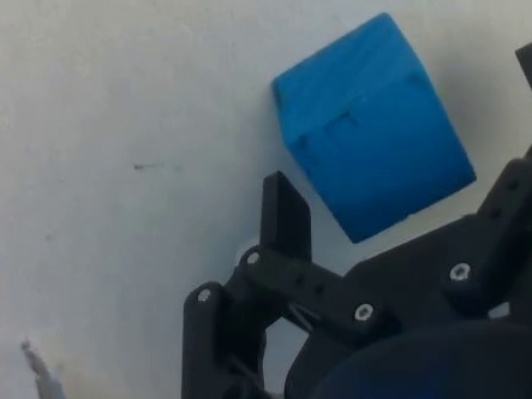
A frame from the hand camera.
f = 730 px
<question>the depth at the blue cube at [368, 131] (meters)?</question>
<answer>about 0.226 m</answer>
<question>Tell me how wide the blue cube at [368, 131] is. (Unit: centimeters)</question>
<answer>about 4.7 cm</answer>
